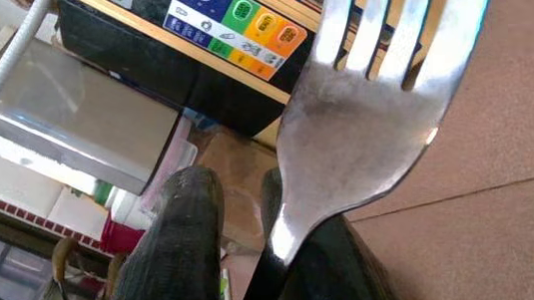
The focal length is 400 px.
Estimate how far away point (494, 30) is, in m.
0.247
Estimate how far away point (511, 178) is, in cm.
19.3
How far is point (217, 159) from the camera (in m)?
0.406
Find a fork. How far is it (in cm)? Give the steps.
Location: (354, 132)
Edges: (280, 131), (408, 170)
Size in pixels = √((408 - 280)² + (170 - 131)²) = 134 px
Real size ≈ 2.4 cm
Distance from the camera = focal length × real size / size in pixels = 400 × 2.4 / 134 = 7.2 cm
